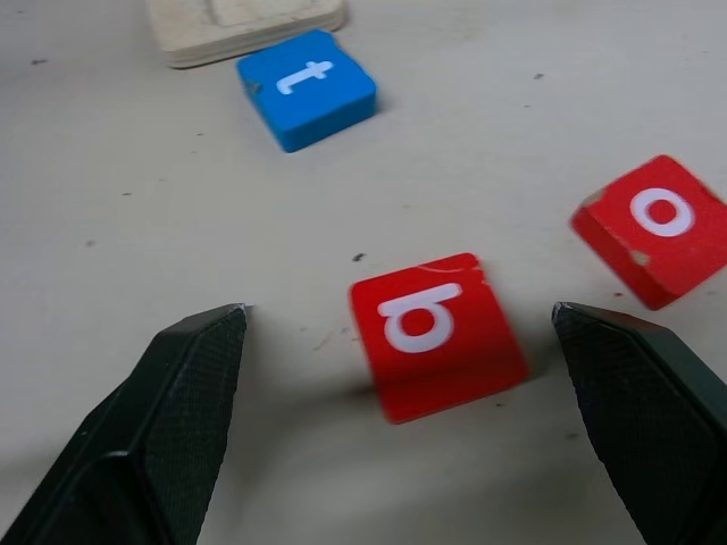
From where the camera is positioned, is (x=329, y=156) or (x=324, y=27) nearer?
(x=329, y=156)

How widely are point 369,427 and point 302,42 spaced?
0.105 meters

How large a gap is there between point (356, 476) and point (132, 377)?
1.75 inches

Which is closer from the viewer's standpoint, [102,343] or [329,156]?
[102,343]

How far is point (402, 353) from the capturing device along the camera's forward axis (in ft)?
0.304

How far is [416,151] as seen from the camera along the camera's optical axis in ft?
0.386

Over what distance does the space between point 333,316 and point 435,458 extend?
3.6 centimetres

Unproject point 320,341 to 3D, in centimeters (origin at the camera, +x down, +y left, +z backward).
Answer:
(1.5, 0.9, -9.7)

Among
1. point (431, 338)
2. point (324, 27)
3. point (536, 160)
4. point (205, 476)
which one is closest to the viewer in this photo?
point (205, 476)

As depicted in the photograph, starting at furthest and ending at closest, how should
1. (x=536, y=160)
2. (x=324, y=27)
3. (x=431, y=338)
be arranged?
(x=324, y=27), (x=536, y=160), (x=431, y=338)

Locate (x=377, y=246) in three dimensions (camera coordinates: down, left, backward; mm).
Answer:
(-6, -4, -107)

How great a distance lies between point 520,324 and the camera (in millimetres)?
99

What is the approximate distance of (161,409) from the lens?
0.200ft

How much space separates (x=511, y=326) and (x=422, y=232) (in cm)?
3.0

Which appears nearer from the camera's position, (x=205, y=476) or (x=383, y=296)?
(x=205, y=476)

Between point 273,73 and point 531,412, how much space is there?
0.346 ft

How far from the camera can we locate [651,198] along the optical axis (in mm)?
104

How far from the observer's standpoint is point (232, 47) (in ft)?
0.442

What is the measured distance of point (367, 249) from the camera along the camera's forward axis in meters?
0.106

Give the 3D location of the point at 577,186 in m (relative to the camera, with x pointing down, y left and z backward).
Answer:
(-0.021, -0.054, -0.113)

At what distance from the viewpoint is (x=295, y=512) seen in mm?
82

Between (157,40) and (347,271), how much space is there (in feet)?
0.315

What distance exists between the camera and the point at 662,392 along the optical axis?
0.214ft
